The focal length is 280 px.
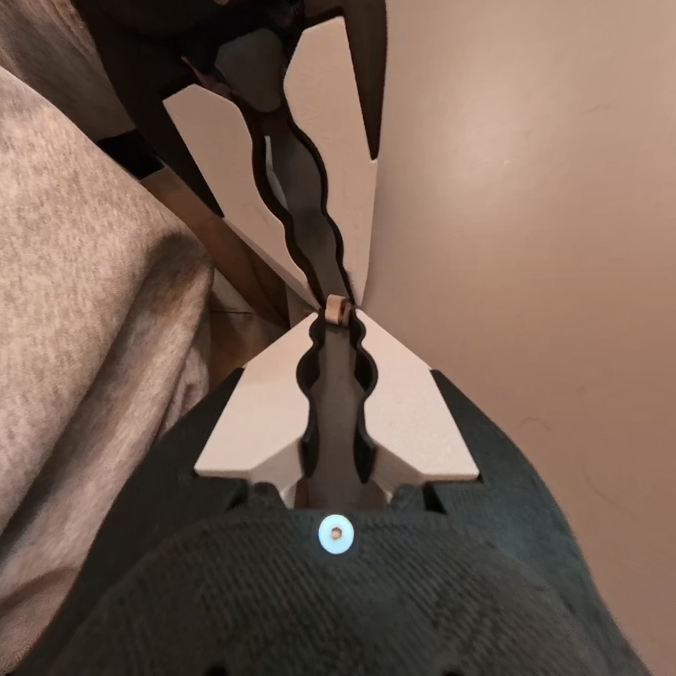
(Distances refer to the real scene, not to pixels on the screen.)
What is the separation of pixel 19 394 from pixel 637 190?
267 mm

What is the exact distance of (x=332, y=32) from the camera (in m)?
0.09

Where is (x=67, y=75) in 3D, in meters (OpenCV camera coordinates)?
(-0.185, -0.180, 0.194)

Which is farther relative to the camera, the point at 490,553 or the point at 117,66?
the point at 117,66

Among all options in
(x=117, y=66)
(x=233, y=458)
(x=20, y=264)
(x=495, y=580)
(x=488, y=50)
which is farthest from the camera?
(x=488, y=50)

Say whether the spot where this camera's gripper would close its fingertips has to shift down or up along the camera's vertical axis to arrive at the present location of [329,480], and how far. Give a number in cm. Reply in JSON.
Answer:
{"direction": "down", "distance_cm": 8.8}

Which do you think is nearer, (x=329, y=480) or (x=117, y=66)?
(x=117, y=66)

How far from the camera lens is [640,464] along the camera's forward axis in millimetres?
112

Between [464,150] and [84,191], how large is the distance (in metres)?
0.19

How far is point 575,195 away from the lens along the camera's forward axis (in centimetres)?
13.2

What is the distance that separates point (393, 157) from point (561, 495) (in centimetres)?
18.4

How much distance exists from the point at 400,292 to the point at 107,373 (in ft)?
0.52

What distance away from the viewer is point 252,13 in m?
0.09

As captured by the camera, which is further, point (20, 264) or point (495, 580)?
point (20, 264)

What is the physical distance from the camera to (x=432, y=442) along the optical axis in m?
0.07

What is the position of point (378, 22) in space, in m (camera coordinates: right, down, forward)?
(0.013, -0.099, 0.089)

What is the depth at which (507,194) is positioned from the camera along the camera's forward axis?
14.1 centimetres

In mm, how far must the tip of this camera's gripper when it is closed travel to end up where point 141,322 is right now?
109

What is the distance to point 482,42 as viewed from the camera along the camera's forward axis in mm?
155

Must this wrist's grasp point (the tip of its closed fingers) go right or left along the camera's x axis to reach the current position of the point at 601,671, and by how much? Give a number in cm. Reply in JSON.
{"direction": "right", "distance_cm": 3.4}

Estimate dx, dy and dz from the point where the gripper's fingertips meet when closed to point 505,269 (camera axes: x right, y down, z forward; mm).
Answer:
(80, -18, -16)

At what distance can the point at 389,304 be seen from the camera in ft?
0.49

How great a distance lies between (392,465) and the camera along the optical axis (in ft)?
0.22

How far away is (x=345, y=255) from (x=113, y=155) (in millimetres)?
301

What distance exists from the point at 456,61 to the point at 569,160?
0.09 metres

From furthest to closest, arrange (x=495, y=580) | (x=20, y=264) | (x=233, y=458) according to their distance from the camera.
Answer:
(x=20, y=264) > (x=233, y=458) > (x=495, y=580)

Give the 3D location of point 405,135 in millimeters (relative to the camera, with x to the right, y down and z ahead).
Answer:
(38, -115, 161)
